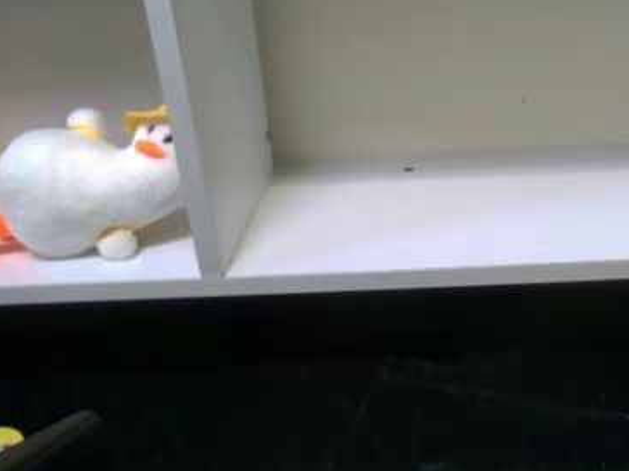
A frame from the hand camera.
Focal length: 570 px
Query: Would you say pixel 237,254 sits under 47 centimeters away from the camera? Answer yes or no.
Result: Yes.
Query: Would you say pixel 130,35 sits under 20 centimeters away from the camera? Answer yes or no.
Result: No.
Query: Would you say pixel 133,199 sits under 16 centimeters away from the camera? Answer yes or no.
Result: No.
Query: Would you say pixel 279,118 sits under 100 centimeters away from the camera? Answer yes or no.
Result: Yes.
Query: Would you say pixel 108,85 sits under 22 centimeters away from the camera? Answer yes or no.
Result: No.
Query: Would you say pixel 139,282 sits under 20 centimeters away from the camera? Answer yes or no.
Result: No.
